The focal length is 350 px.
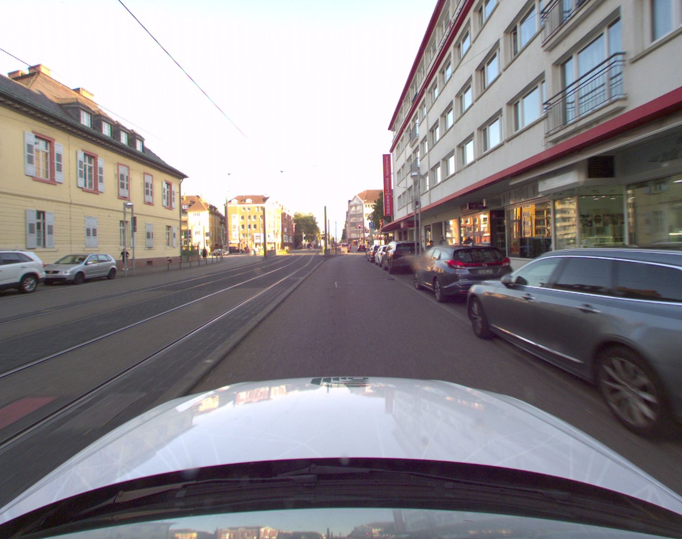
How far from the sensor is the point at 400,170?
38918 mm

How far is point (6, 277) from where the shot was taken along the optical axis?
41.9 feet

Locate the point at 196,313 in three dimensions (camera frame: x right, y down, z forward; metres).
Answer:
(-3.16, 0.95, 7.79)

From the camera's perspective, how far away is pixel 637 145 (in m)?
7.51

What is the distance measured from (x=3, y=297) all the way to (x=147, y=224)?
17.2 metres

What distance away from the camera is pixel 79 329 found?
6.52 meters

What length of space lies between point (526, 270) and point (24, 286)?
17127 millimetres

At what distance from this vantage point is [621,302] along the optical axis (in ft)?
10.0

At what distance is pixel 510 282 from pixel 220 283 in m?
11.9

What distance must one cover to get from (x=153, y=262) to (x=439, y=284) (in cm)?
2849

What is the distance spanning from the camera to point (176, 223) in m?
34.7

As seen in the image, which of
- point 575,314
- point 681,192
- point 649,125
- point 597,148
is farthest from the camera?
point 681,192

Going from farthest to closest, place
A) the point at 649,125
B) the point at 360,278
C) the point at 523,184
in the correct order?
the point at 360,278, the point at 523,184, the point at 649,125

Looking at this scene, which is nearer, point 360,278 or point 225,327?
point 225,327

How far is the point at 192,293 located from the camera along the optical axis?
11483 mm

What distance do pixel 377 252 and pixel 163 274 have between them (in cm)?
1433

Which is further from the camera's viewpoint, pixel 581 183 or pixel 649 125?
pixel 581 183

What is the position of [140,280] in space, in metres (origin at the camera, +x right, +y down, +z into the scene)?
(-10.97, 0.54, 19.22)

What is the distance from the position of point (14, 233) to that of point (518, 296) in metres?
22.7

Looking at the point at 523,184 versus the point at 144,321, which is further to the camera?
the point at 523,184

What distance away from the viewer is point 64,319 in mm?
7539

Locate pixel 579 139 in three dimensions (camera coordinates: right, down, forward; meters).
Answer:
(4.95, -2.67, 7.23)

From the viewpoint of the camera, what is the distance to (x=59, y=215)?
66.0 feet
